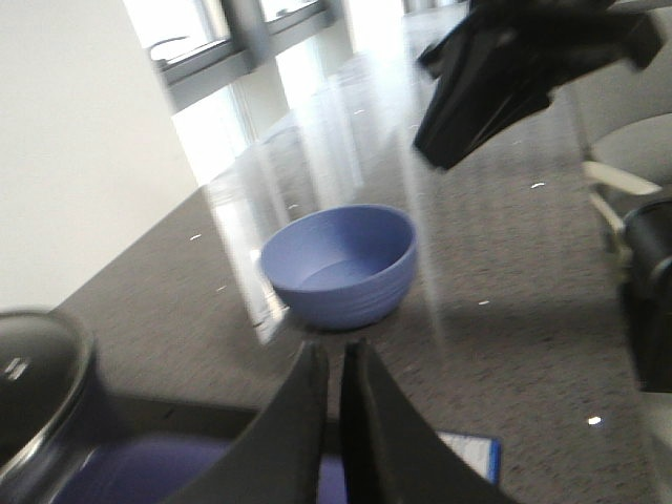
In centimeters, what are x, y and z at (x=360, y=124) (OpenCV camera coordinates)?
(4.5, -20.2, 97.9)

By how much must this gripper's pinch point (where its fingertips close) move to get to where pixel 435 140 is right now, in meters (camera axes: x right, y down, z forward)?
(0.053, -0.081, 0.159)

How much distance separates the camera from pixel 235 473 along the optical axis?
0.214 feet

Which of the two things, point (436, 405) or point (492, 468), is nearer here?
point (492, 468)

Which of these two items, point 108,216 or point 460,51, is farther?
point 108,216

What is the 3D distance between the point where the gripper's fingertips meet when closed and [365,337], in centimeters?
33.6

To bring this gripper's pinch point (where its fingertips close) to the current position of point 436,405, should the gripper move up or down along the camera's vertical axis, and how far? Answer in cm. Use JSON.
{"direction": "down", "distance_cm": 9.1}

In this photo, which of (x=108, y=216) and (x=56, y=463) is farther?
(x=108, y=216)

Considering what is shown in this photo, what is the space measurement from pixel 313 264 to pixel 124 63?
0.434m

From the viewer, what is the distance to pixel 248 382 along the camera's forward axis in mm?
430

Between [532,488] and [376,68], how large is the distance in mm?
1225

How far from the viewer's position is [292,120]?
111.0cm

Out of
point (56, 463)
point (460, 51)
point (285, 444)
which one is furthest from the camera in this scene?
point (460, 51)

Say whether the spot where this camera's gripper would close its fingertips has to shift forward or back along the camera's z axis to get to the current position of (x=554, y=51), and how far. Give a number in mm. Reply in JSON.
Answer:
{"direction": "forward", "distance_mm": 145}

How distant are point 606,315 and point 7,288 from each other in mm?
576

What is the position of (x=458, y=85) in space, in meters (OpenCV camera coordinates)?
(0.063, -0.075, 0.268)

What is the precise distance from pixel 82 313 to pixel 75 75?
29.2cm

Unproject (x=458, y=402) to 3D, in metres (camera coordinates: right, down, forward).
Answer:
(0.086, 0.121, 0.367)

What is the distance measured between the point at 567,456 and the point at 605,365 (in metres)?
0.083

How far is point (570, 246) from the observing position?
0.502 m

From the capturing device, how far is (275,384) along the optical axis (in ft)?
1.381

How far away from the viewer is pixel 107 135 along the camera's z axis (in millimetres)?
685

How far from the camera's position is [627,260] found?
0.477 meters

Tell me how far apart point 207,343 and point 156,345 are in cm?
5.4

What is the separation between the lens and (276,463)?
0.068 metres

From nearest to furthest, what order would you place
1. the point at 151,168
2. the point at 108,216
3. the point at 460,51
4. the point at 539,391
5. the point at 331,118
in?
the point at 460,51, the point at 539,391, the point at 108,216, the point at 151,168, the point at 331,118

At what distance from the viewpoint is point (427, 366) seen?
15.83 inches
